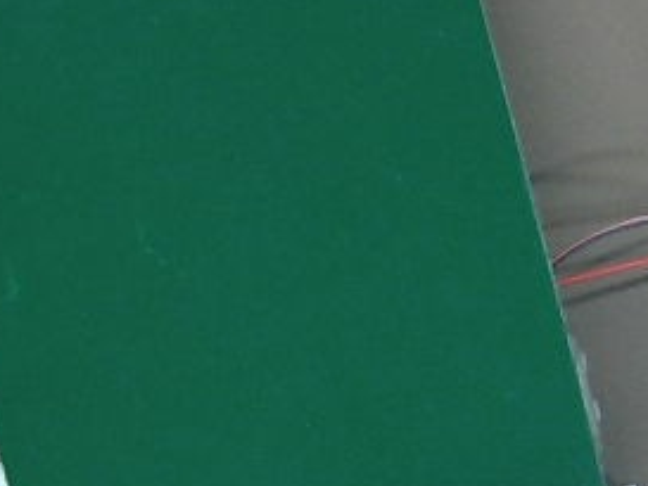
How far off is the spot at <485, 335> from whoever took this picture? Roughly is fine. About 10 inches.
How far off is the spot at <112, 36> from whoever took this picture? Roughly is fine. About 10 inches.
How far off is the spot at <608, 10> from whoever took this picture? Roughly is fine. About 13 inches.
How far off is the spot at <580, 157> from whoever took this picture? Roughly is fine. About 13 inches.
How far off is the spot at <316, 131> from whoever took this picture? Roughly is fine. About 10 inches.
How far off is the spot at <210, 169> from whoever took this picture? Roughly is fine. About 10 inches.
